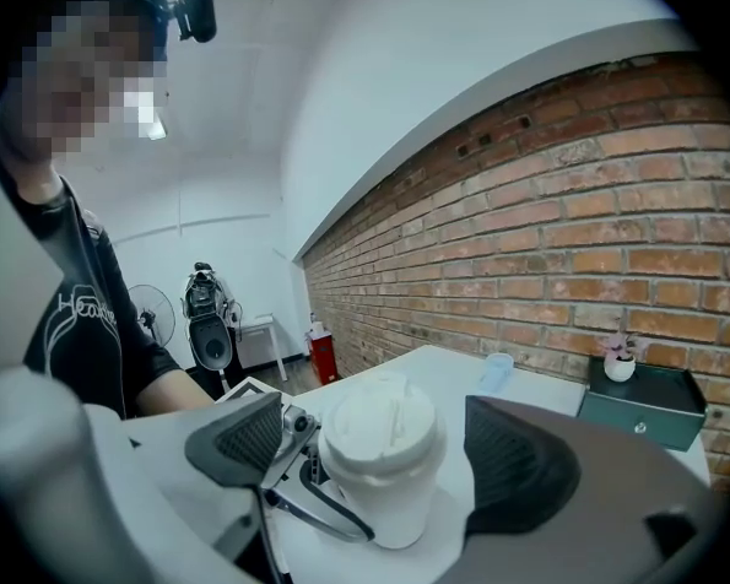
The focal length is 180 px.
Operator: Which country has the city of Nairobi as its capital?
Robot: Nairobi is the capital of Kenya.
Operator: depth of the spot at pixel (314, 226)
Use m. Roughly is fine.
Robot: roughly 1.2 m
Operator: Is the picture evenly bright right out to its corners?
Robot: No, the corners are dark.
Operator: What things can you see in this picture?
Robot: I can see a white lidded cup, a white table, a dark green box with a small potted flower on it, a brick wall, a fan, a person and the gripper's jaws.
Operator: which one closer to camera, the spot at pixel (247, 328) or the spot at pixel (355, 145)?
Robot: the spot at pixel (355, 145)
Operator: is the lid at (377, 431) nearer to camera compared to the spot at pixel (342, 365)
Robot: yes
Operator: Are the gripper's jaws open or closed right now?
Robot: The gripper's jaws are open.
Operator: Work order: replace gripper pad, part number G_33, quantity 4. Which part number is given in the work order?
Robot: The part number in the work order is G_33.
